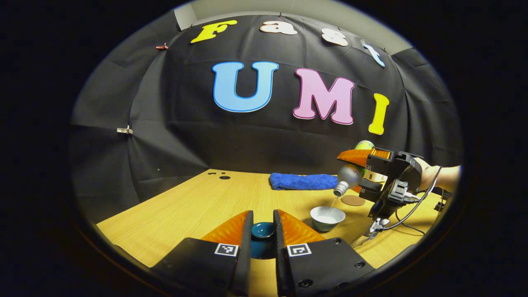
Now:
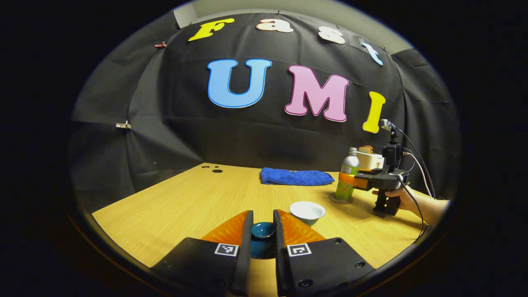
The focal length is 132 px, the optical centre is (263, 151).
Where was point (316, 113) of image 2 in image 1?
[324, 116]
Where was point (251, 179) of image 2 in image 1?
[260, 185]
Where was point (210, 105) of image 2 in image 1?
[216, 109]
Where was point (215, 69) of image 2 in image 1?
[221, 72]
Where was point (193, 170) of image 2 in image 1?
[199, 177]
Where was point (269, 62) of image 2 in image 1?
[276, 65]
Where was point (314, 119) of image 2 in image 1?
[322, 122]
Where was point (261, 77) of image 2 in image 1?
[268, 80]
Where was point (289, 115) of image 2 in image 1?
[297, 119]
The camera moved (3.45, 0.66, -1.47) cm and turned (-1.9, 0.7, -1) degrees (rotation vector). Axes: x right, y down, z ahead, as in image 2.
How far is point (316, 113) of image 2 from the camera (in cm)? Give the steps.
Same point in image 1: (324, 116)
Lens distortion: too large to triangulate
Estimated depth ~ 62.2 cm
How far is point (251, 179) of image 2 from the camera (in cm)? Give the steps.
Same point in image 1: (260, 185)
Lens distortion: small
With the camera's turn undone = (260, 185) rotated by (1.9, -0.7, 1) degrees = (258, 180)
Disparity in x = 258 - 251 = 7 px, too small to triangulate
Estimated depth ~ 56.1 cm
